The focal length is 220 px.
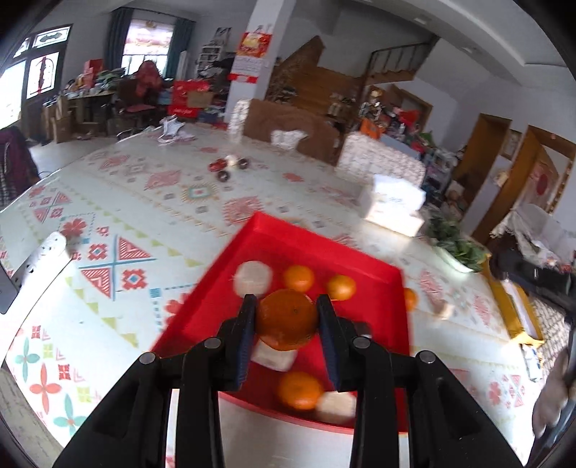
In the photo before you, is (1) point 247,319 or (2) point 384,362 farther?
(1) point 247,319

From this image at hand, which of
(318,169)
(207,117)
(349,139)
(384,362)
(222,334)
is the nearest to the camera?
(384,362)

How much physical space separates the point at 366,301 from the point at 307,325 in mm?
205

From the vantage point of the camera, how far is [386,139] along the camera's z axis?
8.022 feet

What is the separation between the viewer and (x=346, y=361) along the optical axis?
70mm

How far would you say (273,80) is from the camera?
267.3 centimetres

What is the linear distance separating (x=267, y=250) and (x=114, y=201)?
28.1 centimetres

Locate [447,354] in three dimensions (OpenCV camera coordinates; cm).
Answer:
(24.1, 16.8, 23.7)

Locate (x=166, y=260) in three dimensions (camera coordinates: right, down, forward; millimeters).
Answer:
(-149, 21, 245)

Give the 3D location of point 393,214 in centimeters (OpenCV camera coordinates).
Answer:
(23.1, -6.1, 44.0)

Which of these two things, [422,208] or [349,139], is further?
[349,139]

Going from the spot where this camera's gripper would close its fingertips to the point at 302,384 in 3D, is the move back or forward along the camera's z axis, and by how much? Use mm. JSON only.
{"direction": "forward", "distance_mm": 20}

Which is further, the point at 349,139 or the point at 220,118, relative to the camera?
the point at 220,118

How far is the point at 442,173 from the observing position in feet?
10.365

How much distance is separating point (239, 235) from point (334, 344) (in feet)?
0.711

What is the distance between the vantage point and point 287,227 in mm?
314

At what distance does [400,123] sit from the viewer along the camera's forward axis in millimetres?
2543

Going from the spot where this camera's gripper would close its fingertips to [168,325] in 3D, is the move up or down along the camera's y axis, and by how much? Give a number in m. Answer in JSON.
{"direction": "down", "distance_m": 0.033}

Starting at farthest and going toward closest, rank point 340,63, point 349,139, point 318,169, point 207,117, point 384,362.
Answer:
point 340,63
point 207,117
point 349,139
point 318,169
point 384,362

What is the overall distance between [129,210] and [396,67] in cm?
532.3

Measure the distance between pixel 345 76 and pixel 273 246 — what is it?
473.0 centimetres

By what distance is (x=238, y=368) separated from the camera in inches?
2.70

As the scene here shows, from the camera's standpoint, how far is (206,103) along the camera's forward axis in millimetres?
2120

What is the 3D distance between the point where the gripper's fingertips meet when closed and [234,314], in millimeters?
109

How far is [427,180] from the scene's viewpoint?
336.1 centimetres

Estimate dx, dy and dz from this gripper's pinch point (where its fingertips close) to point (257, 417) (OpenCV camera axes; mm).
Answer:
(-26, 114, 14)

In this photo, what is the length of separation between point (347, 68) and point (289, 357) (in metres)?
5.451
